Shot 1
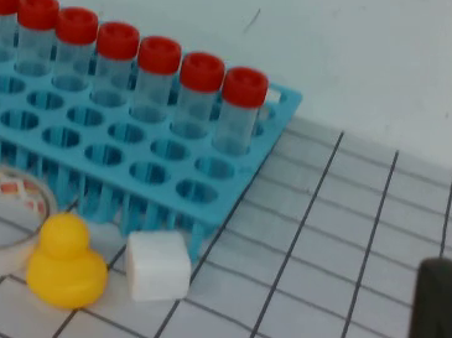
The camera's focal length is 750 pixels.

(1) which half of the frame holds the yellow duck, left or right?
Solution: left
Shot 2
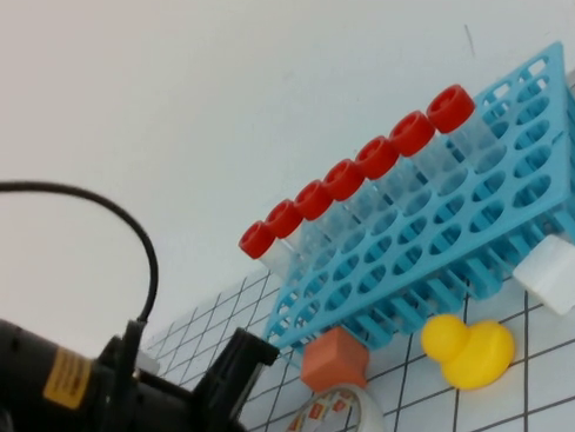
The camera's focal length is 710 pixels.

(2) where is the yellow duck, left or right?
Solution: right
